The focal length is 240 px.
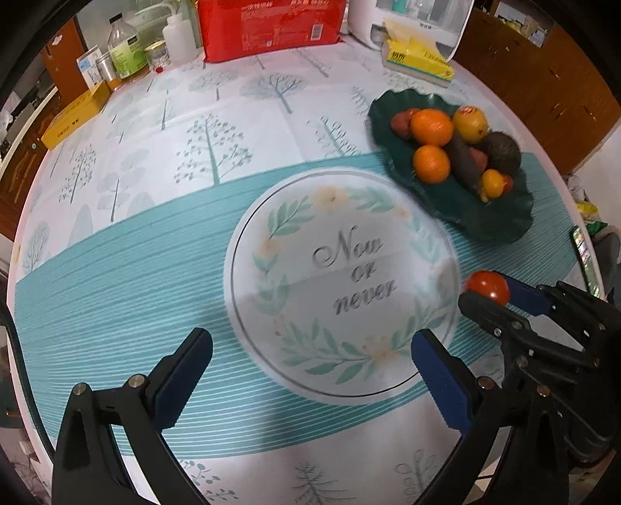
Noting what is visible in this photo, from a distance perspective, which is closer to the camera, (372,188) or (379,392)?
(379,392)

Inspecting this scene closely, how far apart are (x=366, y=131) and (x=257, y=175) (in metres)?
0.137

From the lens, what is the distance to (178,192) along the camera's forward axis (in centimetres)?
19.9

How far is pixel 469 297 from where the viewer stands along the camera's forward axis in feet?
0.411

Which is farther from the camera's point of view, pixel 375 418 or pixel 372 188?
pixel 372 188

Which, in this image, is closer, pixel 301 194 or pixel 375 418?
pixel 375 418

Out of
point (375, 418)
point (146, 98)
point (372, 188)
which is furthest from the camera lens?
point (146, 98)

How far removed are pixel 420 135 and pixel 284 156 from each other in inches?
5.44

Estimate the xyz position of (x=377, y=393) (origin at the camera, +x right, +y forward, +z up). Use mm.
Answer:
(50, 152, -96)

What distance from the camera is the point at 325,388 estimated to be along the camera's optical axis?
6.00 inches

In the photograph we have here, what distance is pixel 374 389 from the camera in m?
0.153

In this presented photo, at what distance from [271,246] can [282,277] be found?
27mm

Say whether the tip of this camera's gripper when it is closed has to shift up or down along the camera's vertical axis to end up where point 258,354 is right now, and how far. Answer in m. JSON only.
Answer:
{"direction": "down", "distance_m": 0.030}

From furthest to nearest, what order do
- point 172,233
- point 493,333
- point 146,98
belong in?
point 146,98 → point 172,233 → point 493,333

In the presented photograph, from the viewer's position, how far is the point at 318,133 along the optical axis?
0.232 m

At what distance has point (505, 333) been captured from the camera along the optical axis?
0.300ft

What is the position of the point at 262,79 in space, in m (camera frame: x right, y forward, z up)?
(-0.069, 0.273, 0.273)

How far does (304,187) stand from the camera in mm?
206

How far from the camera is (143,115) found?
24.6cm

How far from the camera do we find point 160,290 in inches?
6.59

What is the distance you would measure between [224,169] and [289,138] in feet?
0.249

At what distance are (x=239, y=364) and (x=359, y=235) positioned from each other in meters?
0.137

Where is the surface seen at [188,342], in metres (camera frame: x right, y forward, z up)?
(-0.053, 0.091, -0.035)

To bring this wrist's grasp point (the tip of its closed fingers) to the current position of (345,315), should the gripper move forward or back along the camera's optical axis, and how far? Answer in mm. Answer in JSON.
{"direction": "forward", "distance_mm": 40}

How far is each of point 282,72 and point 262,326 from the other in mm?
365

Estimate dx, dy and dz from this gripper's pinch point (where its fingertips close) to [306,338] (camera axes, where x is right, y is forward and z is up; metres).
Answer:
(-0.001, 0.033, -0.019)

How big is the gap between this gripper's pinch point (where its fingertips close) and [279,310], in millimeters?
45
